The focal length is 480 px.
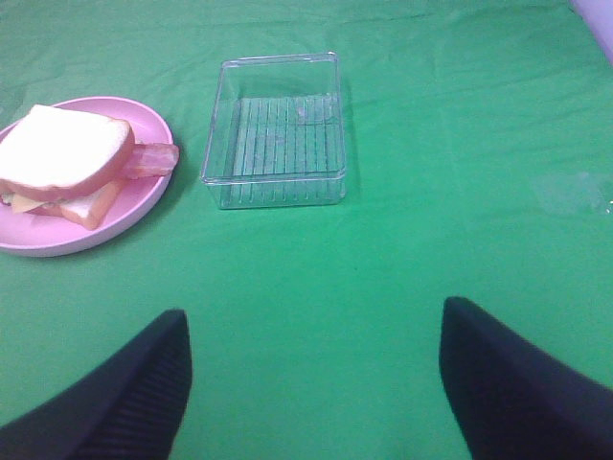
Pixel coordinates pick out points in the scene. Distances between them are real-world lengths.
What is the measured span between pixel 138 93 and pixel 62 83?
0.11 metres

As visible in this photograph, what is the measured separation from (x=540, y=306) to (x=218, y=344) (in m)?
0.25

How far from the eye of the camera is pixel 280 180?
1.412 ft

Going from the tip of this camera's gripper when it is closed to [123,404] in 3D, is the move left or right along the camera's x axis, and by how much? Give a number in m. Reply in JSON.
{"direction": "left", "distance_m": 0.030}

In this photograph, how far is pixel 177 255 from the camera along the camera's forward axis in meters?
0.43

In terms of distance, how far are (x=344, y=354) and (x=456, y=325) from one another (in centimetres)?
27.0

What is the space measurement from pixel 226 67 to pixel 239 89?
0.04m

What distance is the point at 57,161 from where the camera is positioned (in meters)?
0.44

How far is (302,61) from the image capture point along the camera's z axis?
55.9cm

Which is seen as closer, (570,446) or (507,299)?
(570,446)

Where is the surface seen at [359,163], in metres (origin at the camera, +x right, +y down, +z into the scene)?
(0.054, -0.051, 0.493)

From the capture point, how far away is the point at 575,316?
0.37 m

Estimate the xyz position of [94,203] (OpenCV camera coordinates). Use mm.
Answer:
(-199, -9, 451)

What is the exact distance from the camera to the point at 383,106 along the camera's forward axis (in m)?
0.55

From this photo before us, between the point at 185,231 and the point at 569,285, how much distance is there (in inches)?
13.12

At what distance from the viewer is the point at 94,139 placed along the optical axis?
1.504ft

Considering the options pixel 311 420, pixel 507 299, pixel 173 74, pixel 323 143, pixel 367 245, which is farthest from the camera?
pixel 173 74

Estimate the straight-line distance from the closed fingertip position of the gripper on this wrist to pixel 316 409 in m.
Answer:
0.24

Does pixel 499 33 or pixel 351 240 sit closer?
pixel 351 240

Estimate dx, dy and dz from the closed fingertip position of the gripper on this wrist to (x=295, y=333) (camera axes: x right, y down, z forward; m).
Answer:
(-0.009, 0.064, 0.257)

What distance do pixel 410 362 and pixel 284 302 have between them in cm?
10.9

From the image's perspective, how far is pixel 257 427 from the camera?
1.100 feet

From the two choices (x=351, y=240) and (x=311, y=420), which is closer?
(x=311, y=420)

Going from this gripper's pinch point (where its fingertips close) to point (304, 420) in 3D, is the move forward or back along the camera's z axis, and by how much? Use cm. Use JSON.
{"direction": "forward", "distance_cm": 21.6}

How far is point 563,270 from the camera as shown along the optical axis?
1.308 ft

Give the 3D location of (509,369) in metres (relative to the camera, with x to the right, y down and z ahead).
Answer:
(0.036, 0.028, 0.086)

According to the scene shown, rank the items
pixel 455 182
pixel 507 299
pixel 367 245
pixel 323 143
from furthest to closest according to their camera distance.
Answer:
1. pixel 323 143
2. pixel 455 182
3. pixel 367 245
4. pixel 507 299
